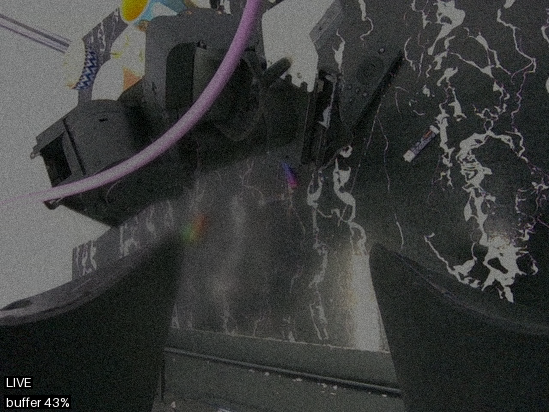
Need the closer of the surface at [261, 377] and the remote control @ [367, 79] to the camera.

the remote control @ [367, 79]

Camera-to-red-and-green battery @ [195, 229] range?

53.8 cm

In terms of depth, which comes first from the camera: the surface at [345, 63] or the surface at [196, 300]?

the surface at [345, 63]

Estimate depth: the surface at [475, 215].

32.0 cm

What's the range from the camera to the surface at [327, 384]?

39.1 cm

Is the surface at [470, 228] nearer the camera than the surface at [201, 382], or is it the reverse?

the surface at [470, 228]

